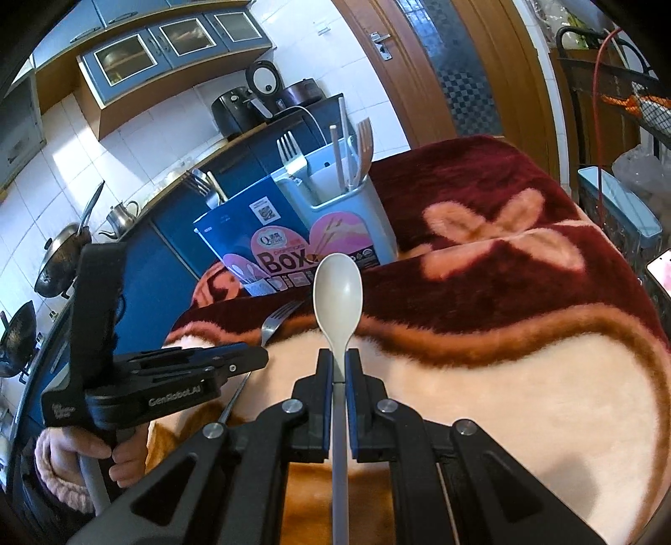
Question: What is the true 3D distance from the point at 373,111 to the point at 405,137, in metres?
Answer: ~0.247 metres

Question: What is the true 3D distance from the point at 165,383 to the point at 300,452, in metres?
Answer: ~0.092 metres

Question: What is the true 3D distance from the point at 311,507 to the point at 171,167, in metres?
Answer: ~1.438 metres

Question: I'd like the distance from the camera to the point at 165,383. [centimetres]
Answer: ~10.8 centimetres

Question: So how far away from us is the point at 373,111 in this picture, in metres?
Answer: ~1.210 metres

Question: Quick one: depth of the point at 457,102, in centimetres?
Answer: ~93.8 centimetres

